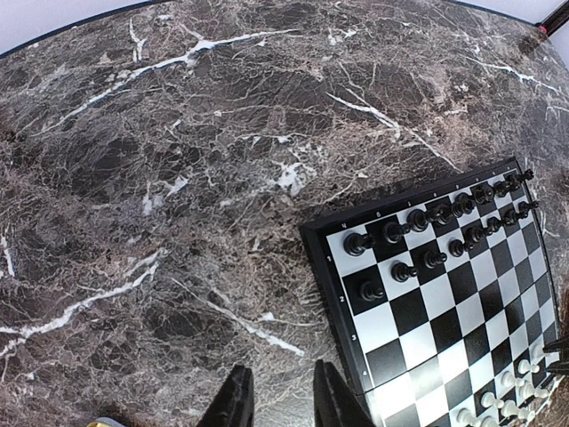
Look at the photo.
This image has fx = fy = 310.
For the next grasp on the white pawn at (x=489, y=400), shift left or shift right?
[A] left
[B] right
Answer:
[B] right
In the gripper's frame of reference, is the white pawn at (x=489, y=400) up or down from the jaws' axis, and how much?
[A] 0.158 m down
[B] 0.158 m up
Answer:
[A] 0.158 m down
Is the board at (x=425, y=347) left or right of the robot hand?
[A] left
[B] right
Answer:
[B] right
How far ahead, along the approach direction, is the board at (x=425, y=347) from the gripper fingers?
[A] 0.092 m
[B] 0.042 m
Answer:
[A] 0.092 m
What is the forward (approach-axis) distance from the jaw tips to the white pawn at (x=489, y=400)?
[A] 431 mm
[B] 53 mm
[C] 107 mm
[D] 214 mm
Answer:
[B] 53 mm
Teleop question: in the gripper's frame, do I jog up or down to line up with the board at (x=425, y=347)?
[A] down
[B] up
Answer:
[A] down
